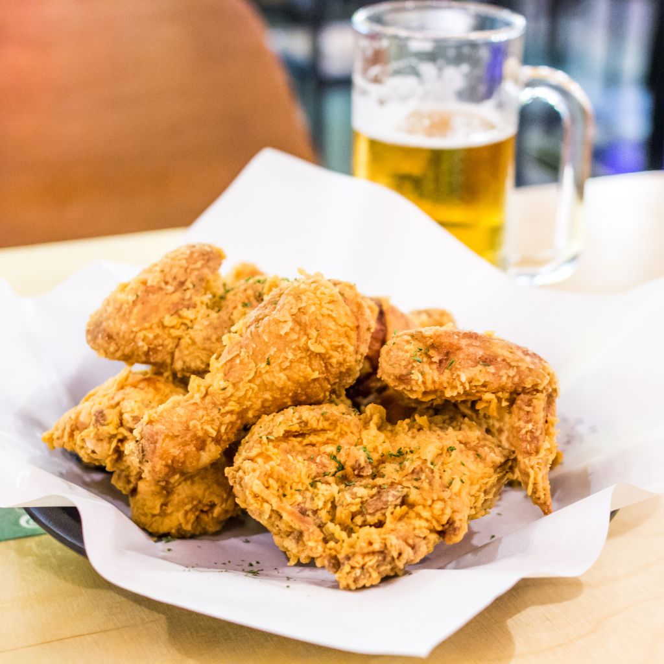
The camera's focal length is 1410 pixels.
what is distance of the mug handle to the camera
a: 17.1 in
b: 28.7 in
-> b
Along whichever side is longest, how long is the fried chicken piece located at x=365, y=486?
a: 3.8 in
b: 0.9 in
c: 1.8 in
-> a
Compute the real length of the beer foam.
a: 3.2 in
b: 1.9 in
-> a
